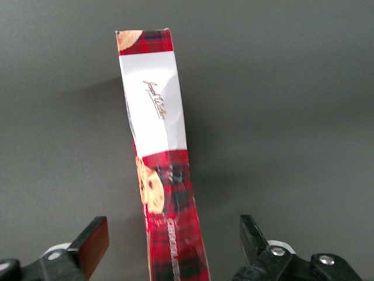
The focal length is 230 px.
Compared with the cookie box at (166, 193), the spot at pixel (268, 163) is farther from the lens by 0.104 meters.
Between the spot at pixel (106, 153) and the spot at pixel (159, 155), the one that lies farther from the camera is the spot at pixel (106, 153).
The scene depth at the spot at pixel (74, 59) is 0.232 meters.
